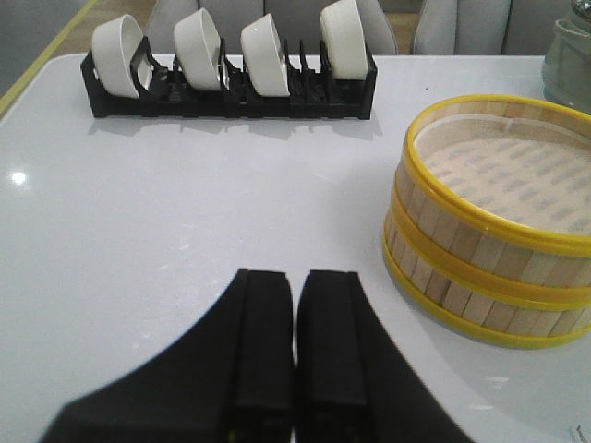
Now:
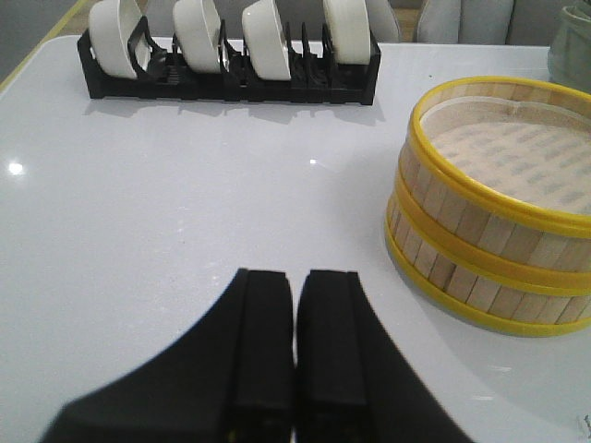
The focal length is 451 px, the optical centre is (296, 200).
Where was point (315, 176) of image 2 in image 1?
[314, 192]
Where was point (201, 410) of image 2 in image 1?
on the gripper
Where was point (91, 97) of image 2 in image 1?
[95, 116]
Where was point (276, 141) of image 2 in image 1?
[276, 157]
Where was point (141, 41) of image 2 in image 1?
[143, 61]
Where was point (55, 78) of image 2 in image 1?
[60, 98]
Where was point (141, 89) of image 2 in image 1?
[143, 107]
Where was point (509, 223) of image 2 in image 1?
[500, 242]
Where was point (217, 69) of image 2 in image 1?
[217, 87]
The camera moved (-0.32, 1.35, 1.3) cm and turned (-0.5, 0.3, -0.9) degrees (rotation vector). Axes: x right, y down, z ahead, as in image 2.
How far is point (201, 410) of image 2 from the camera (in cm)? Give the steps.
Same point in image 1: it moves with the camera, so can't triangulate
Depth by eye ~ 6.5 cm
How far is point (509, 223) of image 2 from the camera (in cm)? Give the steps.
Same point in image 1: (500, 242)
Lens distortion: small
With the camera's turn undone = (500, 242) rotated by (0.5, -0.3, 0.9) degrees = (496, 241)
Parallax in y = 241 - 223 = 18 px
Pixels from centre = 241 - 200 = 41 px
Depth = (focal length * move down - pixels from centre * move ahead) / parallax = (451 * 1.35 - 41 * 1.3) / 18 = (608.85 - 53.3) / 18 = 555.55 / 18 = 30.9 cm
